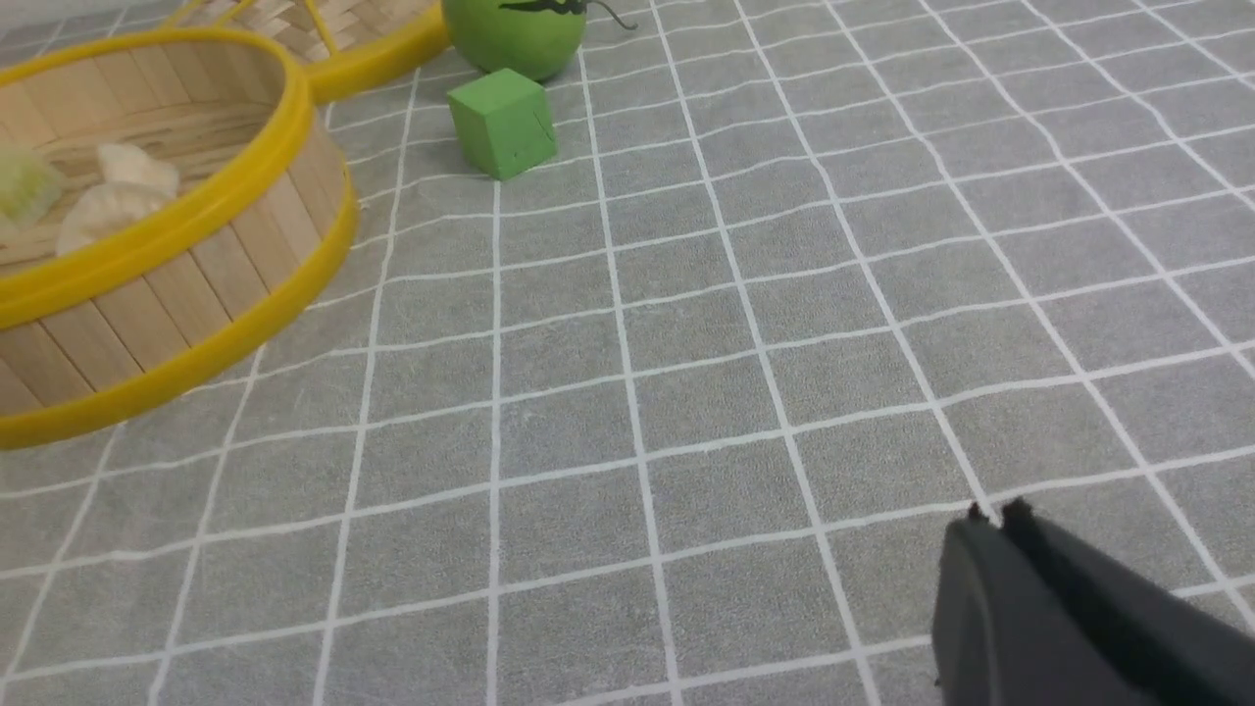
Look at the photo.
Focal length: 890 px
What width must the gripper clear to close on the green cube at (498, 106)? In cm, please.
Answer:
around 4.6 centimeters
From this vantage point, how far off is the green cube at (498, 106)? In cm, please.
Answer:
around 41.1 centimeters
